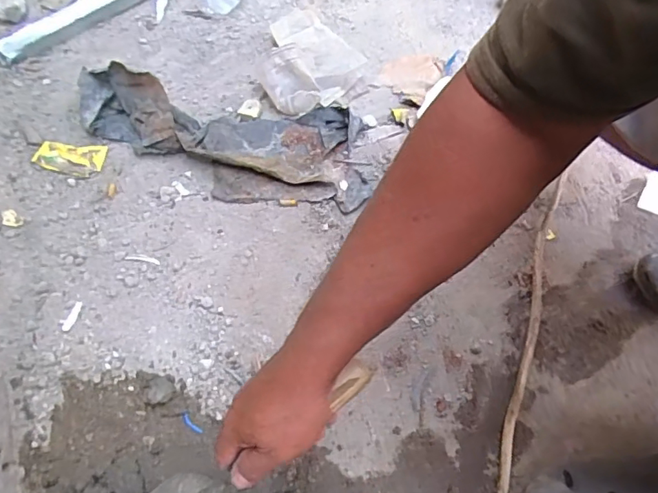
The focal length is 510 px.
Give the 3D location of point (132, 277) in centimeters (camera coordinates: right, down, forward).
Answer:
(-24.6, 3.8, 62.8)

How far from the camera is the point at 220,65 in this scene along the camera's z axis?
0.850m

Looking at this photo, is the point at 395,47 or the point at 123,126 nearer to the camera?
the point at 123,126

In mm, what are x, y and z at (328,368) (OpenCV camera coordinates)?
(-1, 89, 372)

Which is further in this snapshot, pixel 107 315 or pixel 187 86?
pixel 187 86

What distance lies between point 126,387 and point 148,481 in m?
0.103

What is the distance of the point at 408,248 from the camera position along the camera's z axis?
1.133 ft

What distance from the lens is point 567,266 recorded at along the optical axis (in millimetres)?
669

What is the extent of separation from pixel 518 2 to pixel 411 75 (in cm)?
56.7

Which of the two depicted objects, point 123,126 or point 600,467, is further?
point 123,126

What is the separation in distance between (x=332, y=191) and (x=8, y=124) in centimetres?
50.1

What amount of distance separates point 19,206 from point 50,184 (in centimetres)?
5.4

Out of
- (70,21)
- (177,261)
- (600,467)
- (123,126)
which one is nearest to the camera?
(600,467)

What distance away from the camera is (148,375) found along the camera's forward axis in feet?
1.852

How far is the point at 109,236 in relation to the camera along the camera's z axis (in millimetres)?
662

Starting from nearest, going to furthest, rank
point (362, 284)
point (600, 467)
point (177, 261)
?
1. point (362, 284)
2. point (600, 467)
3. point (177, 261)

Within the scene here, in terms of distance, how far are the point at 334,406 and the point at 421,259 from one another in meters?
0.155

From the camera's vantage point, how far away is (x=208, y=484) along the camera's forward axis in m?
0.454

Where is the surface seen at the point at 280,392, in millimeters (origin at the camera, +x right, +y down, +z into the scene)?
(-36, 108, 376)

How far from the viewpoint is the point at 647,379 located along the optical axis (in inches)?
23.73

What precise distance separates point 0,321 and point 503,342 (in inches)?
23.02

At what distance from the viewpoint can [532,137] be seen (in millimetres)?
322

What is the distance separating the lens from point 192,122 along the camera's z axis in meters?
0.747
